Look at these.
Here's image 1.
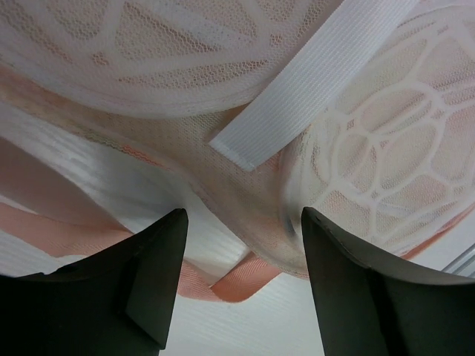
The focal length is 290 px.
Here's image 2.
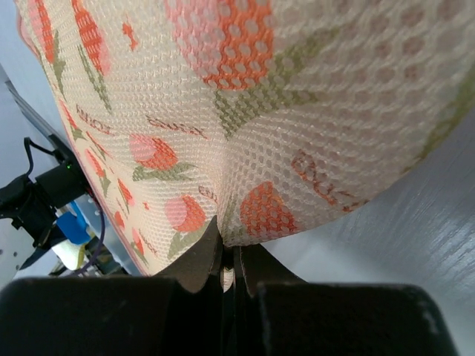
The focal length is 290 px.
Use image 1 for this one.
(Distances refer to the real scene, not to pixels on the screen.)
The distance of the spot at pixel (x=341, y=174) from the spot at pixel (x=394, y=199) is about 5 centimetres.
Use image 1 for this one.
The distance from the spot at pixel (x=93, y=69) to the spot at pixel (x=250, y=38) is 6 centimetres.
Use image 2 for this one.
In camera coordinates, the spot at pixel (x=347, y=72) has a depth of 7 centimetres.
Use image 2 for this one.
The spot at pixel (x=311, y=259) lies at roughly 16 centimetres from the camera.
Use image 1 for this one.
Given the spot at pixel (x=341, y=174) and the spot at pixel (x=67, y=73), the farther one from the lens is the spot at pixel (x=341, y=174).
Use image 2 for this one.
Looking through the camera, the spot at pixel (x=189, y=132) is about 13 centimetres away.
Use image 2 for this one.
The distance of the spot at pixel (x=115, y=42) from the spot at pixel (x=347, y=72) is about 11 centimetres.
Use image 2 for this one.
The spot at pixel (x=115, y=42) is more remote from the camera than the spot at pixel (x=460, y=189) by 5 centimetres.
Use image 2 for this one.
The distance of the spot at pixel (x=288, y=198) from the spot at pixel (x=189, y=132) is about 6 centimetres.
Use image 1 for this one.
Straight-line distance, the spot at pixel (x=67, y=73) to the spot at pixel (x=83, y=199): 5 centimetres.
